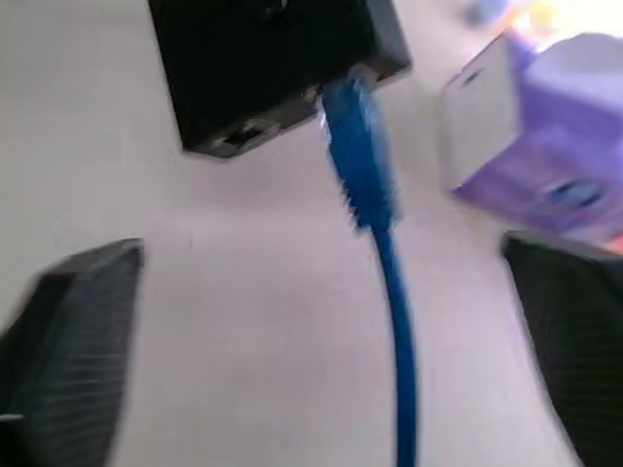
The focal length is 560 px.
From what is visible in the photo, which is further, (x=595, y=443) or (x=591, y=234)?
(x=591, y=234)

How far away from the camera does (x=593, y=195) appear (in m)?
0.365

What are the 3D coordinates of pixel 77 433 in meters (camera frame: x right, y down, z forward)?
(-0.030, 0.025, 0.068)

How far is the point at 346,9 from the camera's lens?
12.7cm

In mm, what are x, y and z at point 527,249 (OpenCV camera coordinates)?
(37, 3, 97)

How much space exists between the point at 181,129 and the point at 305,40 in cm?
5.2

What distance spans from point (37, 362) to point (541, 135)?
325 mm

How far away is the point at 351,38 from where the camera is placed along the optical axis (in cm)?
12.7

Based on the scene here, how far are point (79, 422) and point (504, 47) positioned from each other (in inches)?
14.77

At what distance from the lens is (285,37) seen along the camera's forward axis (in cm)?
13.6

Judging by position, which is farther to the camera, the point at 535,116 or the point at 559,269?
the point at 535,116

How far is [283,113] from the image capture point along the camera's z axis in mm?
150

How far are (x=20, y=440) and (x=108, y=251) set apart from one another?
0.041 m

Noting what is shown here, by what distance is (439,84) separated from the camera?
43.5 cm

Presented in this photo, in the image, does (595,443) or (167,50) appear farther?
(167,50)

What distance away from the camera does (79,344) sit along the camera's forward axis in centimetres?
7.0

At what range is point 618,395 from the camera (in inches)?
2.86

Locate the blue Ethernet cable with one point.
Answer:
(373, 181)
